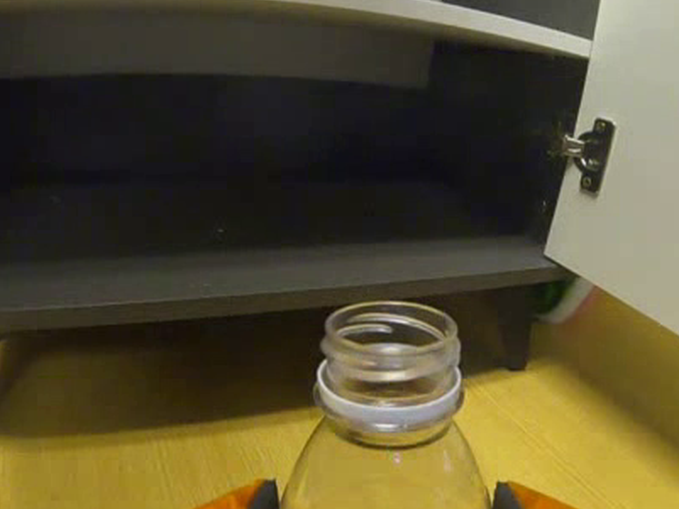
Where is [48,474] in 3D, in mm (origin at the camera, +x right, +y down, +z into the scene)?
(-184, 152, 276)

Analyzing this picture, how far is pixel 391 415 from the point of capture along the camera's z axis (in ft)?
0.38

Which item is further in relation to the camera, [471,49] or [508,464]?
[471,49]

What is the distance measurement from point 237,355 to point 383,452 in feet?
1.04

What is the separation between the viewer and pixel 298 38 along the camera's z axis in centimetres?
48.3

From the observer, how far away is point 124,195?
0.42 metres

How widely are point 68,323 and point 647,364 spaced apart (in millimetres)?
476

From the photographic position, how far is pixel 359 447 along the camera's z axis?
11.8 centimetres

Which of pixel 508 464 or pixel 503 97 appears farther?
pixel 503 97

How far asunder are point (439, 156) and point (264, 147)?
174 millimetres

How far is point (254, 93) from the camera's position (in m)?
0.49

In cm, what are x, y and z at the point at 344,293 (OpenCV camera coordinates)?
(0.3, 2.5, 30.6)

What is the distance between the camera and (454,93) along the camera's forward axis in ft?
1.62

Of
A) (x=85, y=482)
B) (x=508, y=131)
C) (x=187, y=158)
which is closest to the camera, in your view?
(x=85, y=482)

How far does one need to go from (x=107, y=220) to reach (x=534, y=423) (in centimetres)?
35.5

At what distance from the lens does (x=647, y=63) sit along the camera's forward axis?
0.28m

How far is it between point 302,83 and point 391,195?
0.16 metres

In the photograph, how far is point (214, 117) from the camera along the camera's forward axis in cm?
49.3

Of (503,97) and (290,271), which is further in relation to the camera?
(503,97)

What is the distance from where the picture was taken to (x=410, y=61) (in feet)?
1.72

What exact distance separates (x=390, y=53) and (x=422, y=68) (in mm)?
40

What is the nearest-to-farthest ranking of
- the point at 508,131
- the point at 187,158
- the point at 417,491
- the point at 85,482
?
the point at 417,491 → the point at 85,482 → the point at 508,131 → the point at 187,158

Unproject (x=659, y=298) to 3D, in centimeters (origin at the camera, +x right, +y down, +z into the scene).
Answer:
(19.3, 3.0, 28.6)
